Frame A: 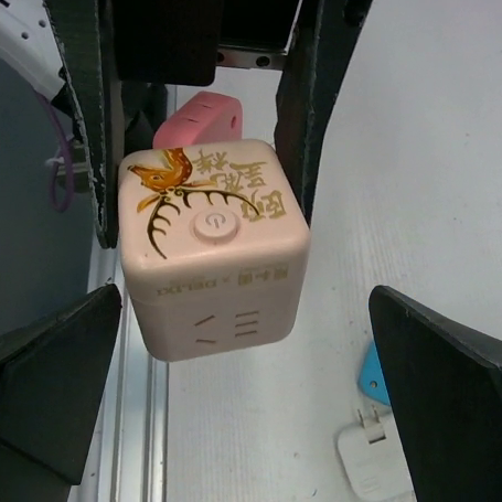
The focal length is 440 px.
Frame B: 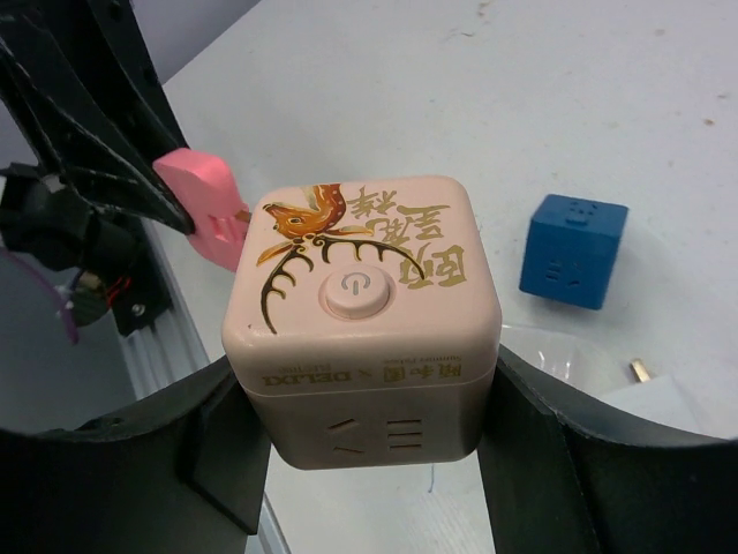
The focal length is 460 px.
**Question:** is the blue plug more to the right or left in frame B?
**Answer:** right

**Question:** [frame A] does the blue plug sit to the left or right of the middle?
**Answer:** right

